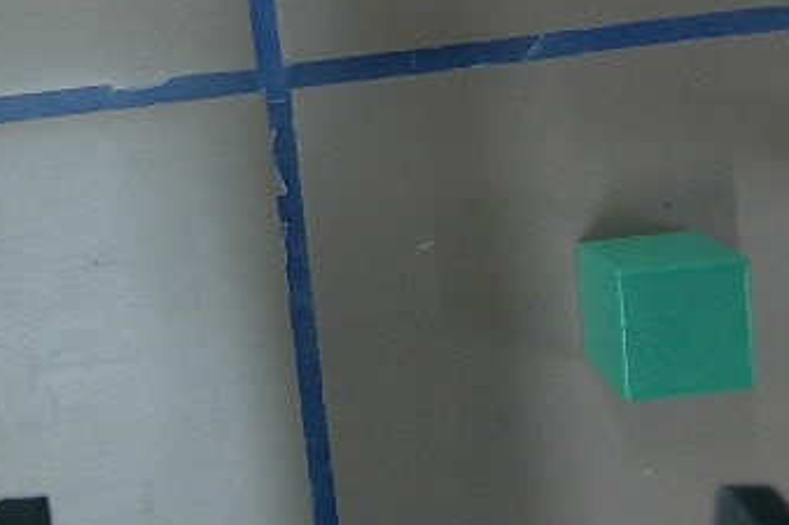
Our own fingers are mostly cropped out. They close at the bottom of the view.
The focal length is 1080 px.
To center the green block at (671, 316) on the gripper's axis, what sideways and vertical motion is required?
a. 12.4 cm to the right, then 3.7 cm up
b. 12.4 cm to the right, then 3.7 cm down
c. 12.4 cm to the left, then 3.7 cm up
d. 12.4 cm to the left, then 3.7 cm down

b

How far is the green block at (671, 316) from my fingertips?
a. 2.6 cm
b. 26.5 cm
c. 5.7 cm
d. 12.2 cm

b

